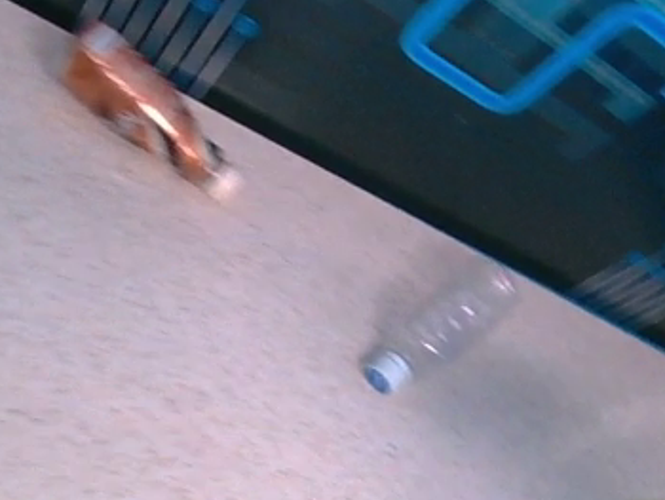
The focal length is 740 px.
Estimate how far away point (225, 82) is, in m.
0.661
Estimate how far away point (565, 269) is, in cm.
84.3
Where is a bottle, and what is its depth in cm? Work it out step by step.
Pixel: (472, 305)
Opposite edges: (421, 306), (460, 353)
Size in pixels = √((460 - 421)² + (353 - 306)²) = 61 px
True size ≈ 5.5 cm
Distance from the camera = focal length × true size / size in pixels = 740 × 5.5 / 61 = 66.7 cm
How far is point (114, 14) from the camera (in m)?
0.612
